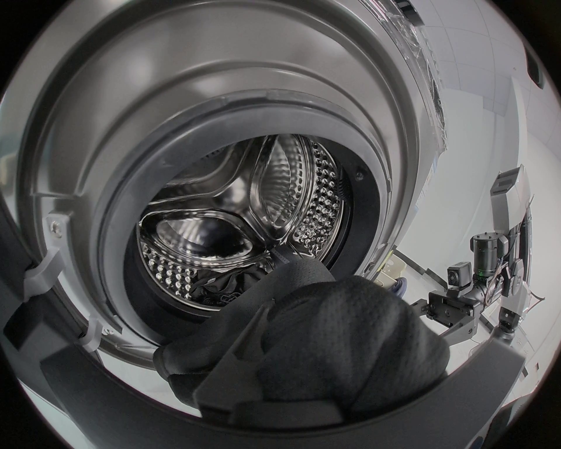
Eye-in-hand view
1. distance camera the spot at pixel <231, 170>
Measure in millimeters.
approximately 334 millimeters
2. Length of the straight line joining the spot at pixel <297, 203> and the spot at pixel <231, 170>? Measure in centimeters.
approximately 23.4 centimeters
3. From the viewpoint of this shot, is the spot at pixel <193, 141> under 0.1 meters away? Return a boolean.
true
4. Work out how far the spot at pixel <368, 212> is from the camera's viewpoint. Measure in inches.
approximately 7.3 inches
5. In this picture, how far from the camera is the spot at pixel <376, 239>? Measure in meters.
approximately 0.202 meters
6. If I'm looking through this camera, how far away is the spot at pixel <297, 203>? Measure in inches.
approximately 19.1 inches
